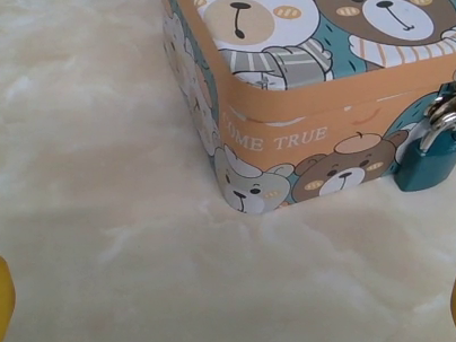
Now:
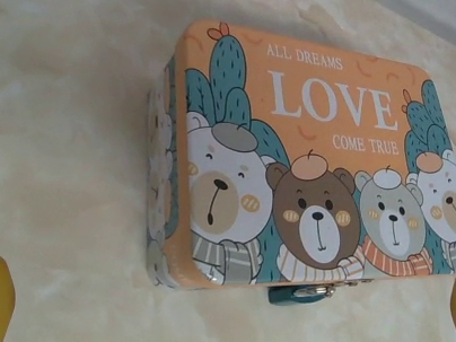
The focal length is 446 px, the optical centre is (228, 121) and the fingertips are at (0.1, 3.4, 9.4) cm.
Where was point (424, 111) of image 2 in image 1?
out of view
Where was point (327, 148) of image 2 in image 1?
out of view
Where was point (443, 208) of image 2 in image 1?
out of view
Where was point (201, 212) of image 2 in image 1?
[225, 31]
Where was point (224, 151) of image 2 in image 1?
out of view
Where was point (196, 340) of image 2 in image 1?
[326, 259]
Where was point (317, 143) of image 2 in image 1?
out of view
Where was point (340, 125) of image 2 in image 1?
out of view
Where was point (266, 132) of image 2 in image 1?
out of view
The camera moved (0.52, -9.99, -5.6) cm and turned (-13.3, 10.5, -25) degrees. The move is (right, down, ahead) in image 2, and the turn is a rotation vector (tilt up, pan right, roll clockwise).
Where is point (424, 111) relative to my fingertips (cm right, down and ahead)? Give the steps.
In image 1: out of view, so can't triangulate
Depth by eye: about 27.5 cm
Right of the camera = (x - centre x) * depth / focal length = (424 - 228) * 27.5 / 446 = 12.1 cm
Down from the camera = (y - centre y) * depth / focal length = (111 - 121) * 27.5 / 446 = -0.6 cm
Offset = (right, down, depth) - fingertips = (12.1, -0.6, 27.5) - (0.1, 3.4, 9.4) = (12.0, -4.0, 18.1) cm
Between the fingers? no
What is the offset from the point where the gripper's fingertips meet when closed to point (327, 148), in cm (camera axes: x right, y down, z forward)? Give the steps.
In image 1: out of view, so can't triangulate
Depth by eye: about 22.9 cm
Right of the camera = (x - centre x) * depth / focal length = (327 - 228) * 22.9 / 446 = 5.1 cm
Down from the camera = (y - centre y) * depth / focal length = (148 - 121) * 22.9 / 446 = 1.4 cm
Offset = (right, down, depth) - fingertips = (5.1, 1.4, 22.9) - (0.1, 3.4, 9.4) = (5.0, -2.0, 13.5) cm
Between the fingers? no
